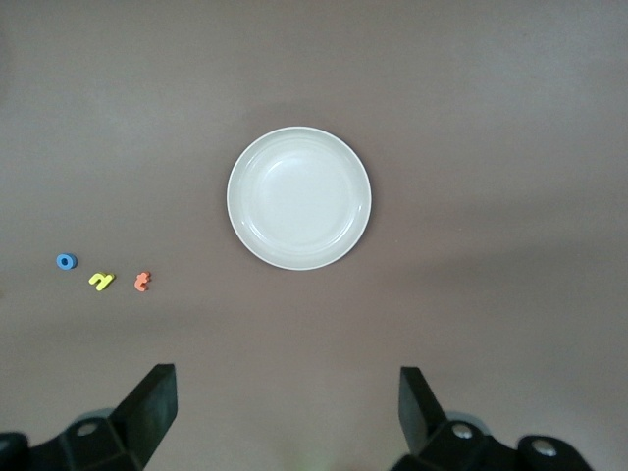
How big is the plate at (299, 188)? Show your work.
Physical size ~ 19.7 cm
Edge pixels: (227, 198), (370, 198)
Size in the image = 370 - 227 = 143 px
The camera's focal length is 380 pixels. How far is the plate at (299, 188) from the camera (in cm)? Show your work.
Distance = focal length * physical size / size in the image = 380 * 19.7 / 143 = 52.3 cm
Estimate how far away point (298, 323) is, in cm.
58.9
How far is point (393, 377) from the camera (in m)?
0.604
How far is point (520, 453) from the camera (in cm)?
9.8
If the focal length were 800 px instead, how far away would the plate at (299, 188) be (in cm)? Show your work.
Distance = focal length * physical size / size in the image = 800 * 19.7 / 143 = 110.2 cm
